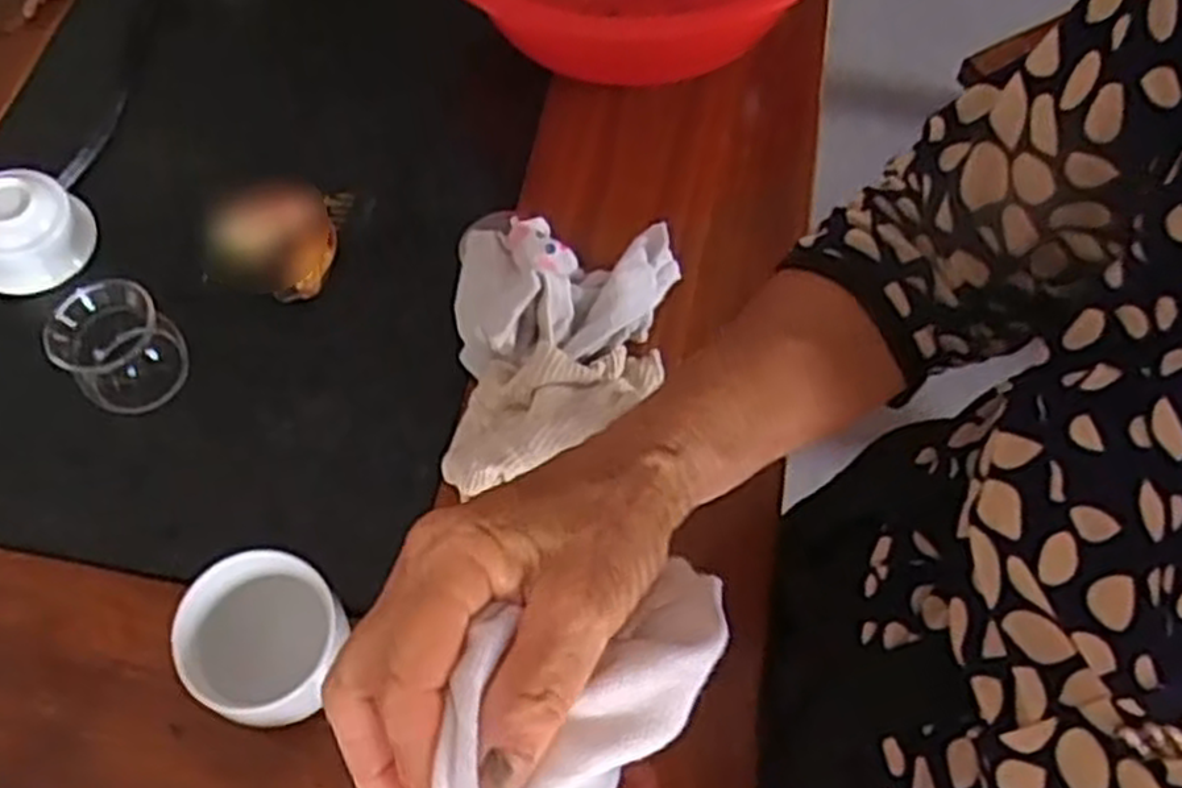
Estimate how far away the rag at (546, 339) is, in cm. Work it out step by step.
Edge pixels: (493, 214), (493, 488)
Real size ≈ 15.8 cm
Size in pixels = 488 − 214 = 274 px
Focal length ≈ 990 px
Depth = focal length × real size / size in pixels = 990 × 15.8 / 274 = 57.1 cm
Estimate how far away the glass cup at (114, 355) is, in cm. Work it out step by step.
Edge pixels: (67, 294), (168, 404)
Real size ≈ 8.9 cm
Size in pixels = √((168 − 67)² + (404 − 294)²) = 149 px
Depth = focal length × real size / size in pixels = 990 × 8.9 / 149 = 59.1 cm
